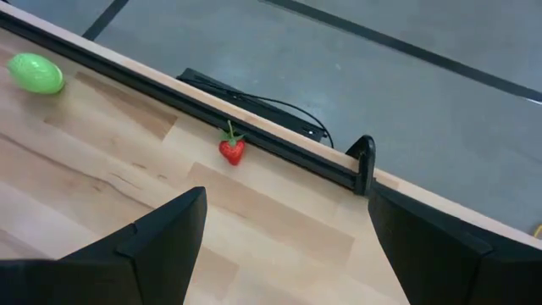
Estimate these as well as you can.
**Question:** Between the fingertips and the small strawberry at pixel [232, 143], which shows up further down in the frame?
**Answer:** The fingertips

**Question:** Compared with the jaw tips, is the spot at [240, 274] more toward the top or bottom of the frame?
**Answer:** Bottom

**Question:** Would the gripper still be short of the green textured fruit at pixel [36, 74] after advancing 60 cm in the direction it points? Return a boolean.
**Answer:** False

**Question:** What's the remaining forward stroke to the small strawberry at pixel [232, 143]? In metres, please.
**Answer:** 0.230 m

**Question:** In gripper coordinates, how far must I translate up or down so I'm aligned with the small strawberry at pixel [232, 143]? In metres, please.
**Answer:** 0.055 m down

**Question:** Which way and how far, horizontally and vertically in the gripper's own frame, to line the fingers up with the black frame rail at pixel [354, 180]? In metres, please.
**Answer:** 0.093 m to the right, 0.098 m down

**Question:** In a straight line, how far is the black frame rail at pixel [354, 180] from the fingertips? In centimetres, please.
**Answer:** 25.1 cm

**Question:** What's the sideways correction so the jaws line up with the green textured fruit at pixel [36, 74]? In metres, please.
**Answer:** 0.311 m to the left

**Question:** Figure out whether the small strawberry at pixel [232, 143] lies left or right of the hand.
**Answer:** Left

